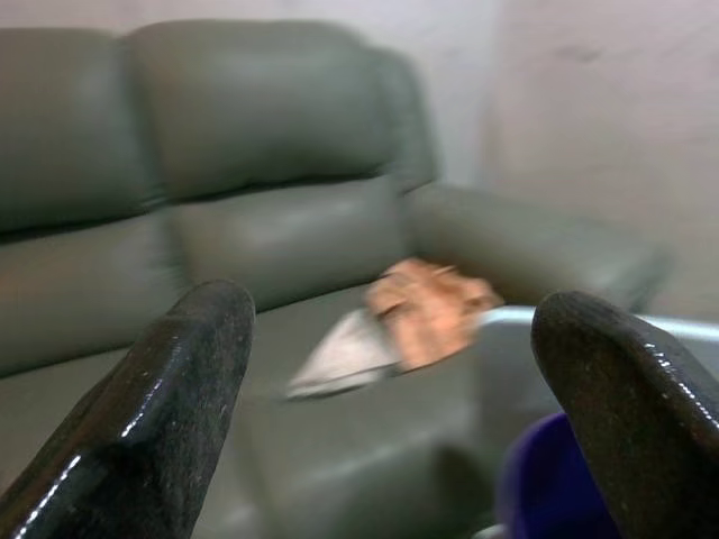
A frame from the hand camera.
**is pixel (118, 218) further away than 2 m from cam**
No.

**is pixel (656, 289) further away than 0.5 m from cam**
Yes.

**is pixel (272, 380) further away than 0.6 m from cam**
Yes.

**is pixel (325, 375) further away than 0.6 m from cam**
Yes.

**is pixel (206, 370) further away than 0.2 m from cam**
No.

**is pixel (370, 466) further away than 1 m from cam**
No.

